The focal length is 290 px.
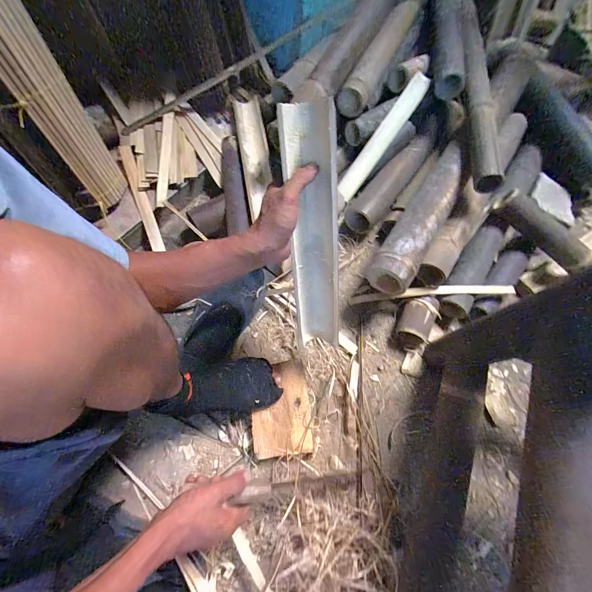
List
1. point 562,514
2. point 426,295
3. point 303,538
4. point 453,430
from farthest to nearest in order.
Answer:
point 426,295, point 453,430, point 303,538, point 562,514

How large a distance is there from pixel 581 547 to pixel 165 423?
578 millimetres

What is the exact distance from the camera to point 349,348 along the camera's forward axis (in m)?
0.639

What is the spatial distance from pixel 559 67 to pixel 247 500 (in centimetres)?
114.1

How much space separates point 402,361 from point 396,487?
233 millimetres

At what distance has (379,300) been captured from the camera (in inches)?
25.77

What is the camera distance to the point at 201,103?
2.352 ft

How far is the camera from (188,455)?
544 mm

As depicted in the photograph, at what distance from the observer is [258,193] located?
2.186ft

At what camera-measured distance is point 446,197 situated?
60.7cm

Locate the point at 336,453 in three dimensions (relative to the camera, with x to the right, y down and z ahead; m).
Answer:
(0.079, 0.303, 0.566)

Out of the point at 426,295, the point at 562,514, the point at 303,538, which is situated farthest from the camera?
the point at 426,295

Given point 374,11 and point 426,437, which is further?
point 374,11

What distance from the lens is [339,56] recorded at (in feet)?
2.718

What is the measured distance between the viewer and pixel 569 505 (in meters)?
0.276

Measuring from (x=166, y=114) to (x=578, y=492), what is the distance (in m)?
0.922

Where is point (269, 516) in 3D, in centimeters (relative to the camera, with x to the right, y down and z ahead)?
(-4.7, 38.8, 51.8)

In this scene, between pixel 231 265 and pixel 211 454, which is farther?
pixel 211 454

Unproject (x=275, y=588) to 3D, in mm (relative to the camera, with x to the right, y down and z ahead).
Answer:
(-32, 464, 467)

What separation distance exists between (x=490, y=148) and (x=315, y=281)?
517 millimetres

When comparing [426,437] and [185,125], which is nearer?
[426,437]

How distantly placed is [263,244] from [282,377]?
0.298 m

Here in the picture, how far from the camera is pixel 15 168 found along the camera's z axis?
203 millimetres
